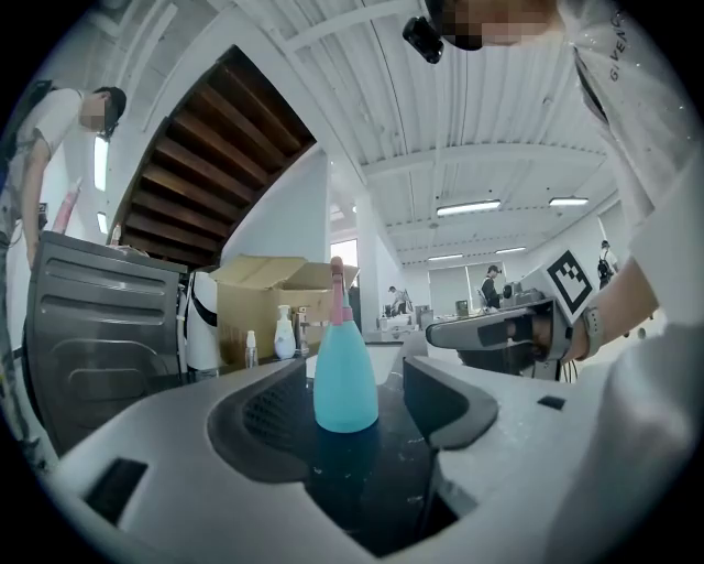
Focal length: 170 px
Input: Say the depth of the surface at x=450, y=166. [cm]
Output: roughly 193.2 cm
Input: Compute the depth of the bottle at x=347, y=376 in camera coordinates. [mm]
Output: roughly 166 mm
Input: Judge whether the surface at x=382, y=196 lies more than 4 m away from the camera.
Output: nope
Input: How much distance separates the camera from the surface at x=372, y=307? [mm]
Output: roughly 1947 mm
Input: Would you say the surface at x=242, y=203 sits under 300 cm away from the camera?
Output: yep
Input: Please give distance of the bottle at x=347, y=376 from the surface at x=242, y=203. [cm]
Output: roughly 213.2 cm
